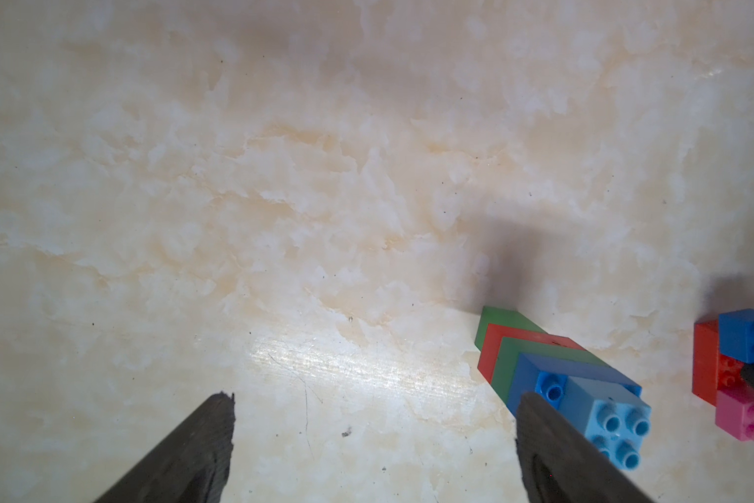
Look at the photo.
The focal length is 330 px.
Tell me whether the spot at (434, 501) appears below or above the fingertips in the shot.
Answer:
In the shot, the spot at (434, 501) is below the fingertips.
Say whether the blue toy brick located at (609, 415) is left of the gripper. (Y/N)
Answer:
N
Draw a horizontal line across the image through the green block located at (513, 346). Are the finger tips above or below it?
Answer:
The finger tips appear below the green block located at (513, 346) in the image.
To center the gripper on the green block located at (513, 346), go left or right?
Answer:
Easy: right.
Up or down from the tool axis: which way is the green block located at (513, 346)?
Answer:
The gripper should go down.
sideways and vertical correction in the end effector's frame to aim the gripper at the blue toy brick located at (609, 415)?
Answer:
It's 0.110 m right and 0.051 m down.
